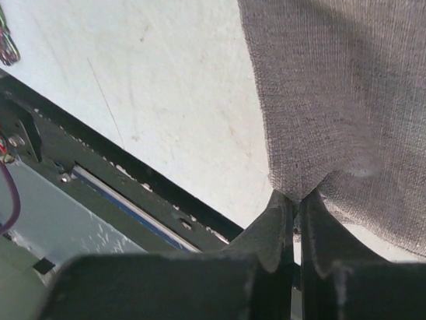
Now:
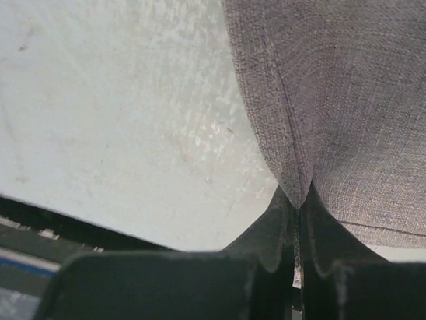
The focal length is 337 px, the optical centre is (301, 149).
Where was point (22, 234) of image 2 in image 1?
[132, 184]
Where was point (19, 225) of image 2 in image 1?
[130, 176]
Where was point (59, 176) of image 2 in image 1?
[155, 138]
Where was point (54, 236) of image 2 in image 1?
[150, 190]
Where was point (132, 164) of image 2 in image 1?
[198, 133]
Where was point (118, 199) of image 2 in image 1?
[189, 163]
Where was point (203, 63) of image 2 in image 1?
[241, 52]
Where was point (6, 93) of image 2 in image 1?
[131, 70]
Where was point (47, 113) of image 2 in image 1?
[151, 87]
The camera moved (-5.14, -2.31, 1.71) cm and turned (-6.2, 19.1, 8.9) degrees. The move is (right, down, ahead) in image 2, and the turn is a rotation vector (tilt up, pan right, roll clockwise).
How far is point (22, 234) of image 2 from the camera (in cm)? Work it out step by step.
In image 1: (132, 184)
Lens distortion: too large to triangulate
Depth by eye ≈ 21.4 cm
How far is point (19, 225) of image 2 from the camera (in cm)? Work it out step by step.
In image 1: (130, 176)
Lens distortion: small
With the camera's turn undone = (130, 176) rotated by (6.2, -19.1, -8.9) degrees = (-39, 185)
Shift in x = -39 - 19 = -58 px
Pixels from centre = -39 - 301 = -340 px
Depth = (focal length × move right - pixels from centre × move ahead) / shift = (337 × (-5.14) - (-340) × 1.71) / (-58) = (-1732.18 - (-581.4)) / (-58) = -1150.78 / (-58) = 19.8 cm
